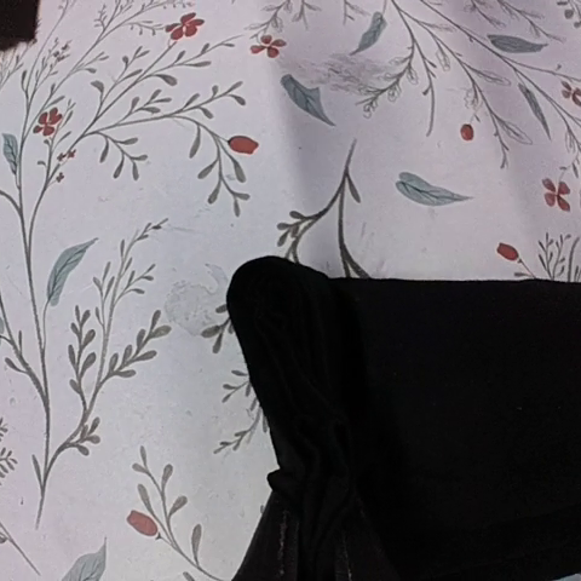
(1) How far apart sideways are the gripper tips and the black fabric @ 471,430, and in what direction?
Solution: Roughly 4.5 centimeters right for the black fabric @ 471,430.
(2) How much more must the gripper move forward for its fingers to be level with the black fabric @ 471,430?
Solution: Roughly 1.8 centimeters ahead of the tips.
